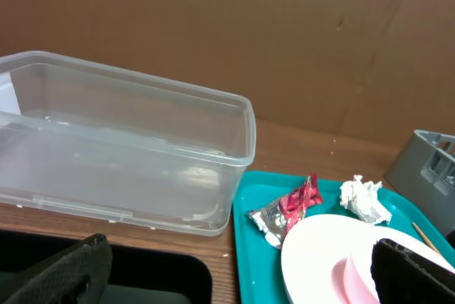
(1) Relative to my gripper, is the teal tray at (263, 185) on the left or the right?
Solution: right
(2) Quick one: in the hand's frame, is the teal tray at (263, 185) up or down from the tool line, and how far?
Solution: 15.1 centimetres down
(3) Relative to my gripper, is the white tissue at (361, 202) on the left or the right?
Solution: right
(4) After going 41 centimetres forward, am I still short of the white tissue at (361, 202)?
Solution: nope
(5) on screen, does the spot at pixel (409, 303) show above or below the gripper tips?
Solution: below
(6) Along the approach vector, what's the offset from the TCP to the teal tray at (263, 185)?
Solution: 27.5 centimetres
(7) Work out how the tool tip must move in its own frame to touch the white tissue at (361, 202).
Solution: 16.0 centimetres to the right, then 15.0 centimetres down, then 23.1 centimetres forward
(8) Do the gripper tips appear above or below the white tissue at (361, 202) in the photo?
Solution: below
